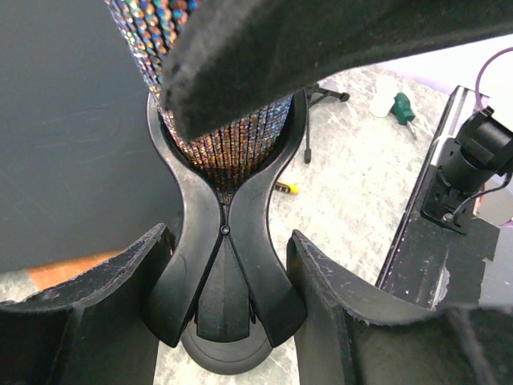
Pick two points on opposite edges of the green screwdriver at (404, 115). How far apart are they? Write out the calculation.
Actual span ≈ 7.9 cm
Opposite edges: (396, 94), (411, 134)
Span in the image = sqrt((411 - 396)^2 + (134 - 94)^2) = 43 px
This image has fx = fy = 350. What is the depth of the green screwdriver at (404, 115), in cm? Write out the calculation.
Distance from the camera = focal length * actual span / span in the image = 350 * 7.9 / 43 = 64.3 cm
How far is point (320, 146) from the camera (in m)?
0.580
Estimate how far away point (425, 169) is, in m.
0.571
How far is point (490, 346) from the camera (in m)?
0.034
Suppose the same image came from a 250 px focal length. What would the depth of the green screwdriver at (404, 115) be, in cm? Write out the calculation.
Distance from the camera = focal length * actual span / span in the image = 250 * 7.9 / 43 = 45.9 cm
